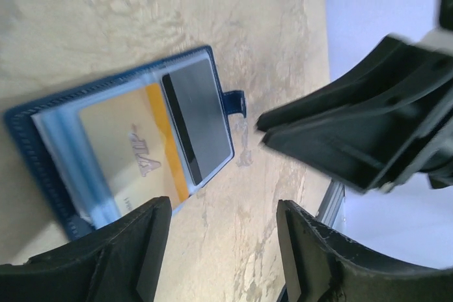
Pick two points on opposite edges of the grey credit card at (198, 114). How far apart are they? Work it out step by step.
Physical span ≈ 8.4 cm
Edge pixels: (184, 68), (215, 168)
Span in pixels = √((215 - 184)² + (168 - 68)²) = 105 px
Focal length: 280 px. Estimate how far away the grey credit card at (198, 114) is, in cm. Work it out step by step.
Depth = focal length × physical span / span in pixels = 280 × 8.4 / 105 = 22.4 cm
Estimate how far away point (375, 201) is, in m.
0.711
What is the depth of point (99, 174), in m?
0.146
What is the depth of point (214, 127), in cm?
23.4
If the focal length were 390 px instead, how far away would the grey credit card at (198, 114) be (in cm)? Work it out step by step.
Depth = focal length × physical span / span in pixels = 390 × 8.4 / 105 = 31.2 cm
